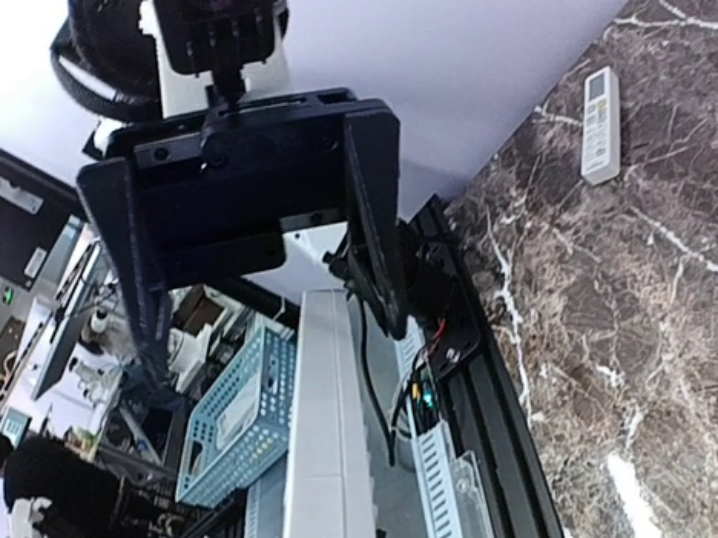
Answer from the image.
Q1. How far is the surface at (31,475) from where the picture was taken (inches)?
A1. roughly 81.1 in

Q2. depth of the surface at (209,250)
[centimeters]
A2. roughly 21.0 cm

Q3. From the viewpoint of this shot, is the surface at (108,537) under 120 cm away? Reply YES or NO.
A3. NO

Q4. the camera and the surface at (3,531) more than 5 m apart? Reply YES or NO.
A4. NO

